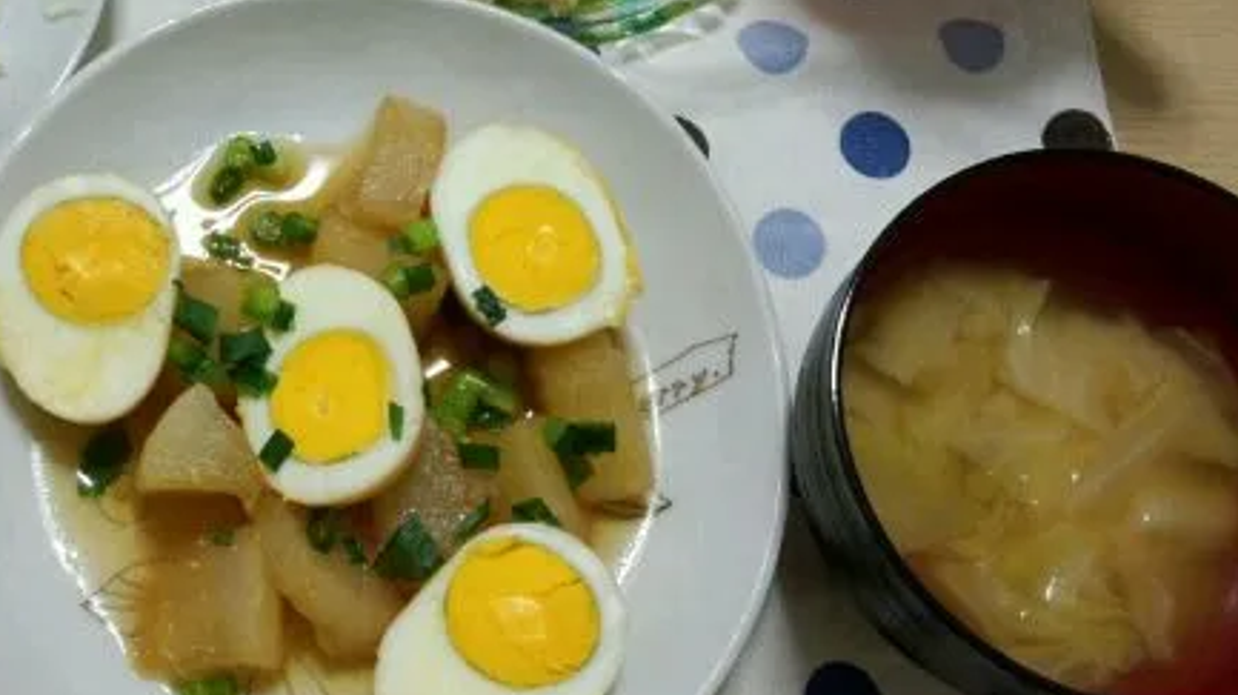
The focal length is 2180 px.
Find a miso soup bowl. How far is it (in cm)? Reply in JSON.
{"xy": [824, 444], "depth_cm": 42.0}
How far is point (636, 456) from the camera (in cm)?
46.1
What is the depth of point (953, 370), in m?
0.44
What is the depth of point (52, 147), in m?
0.47
